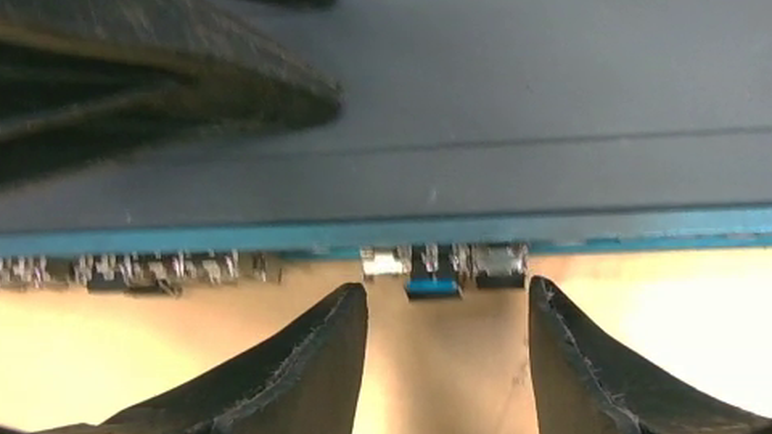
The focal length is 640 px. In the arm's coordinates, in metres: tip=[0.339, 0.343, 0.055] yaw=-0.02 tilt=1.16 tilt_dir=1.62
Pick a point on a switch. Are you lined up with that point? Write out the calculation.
Switch: at (433, 266)
Going straight down, the gripper lands at: (445, 297)
Gap right in the image ~ -0.002 m
Gap up in the image ~ 0.006 m
Image right, in the arm's axes = (cos(yaw), sin(yaw)) = (cos(-0.02), sin(-0.02)) = (1.000, -0.020)
Image up, in the arm's axes = (-sin(yaw), cos(yaw)) = (0.020, 1.000)
Move = gap right * image right + gap up * image up = -0.002 * (1.000, -0.020) + 0.006 * (0.020, 1.000) = (-0.002, 0.006) m
Target = tip + move = (0.339, 0.343) + (-0.002, 0.006) = (0.337, 0.349) m
Distance to move = sqrt((-0.002)**2 + 0.006**2) = 0.006 m
Lined up (within 0.02 m)? 0.006 < 0.02, so yes
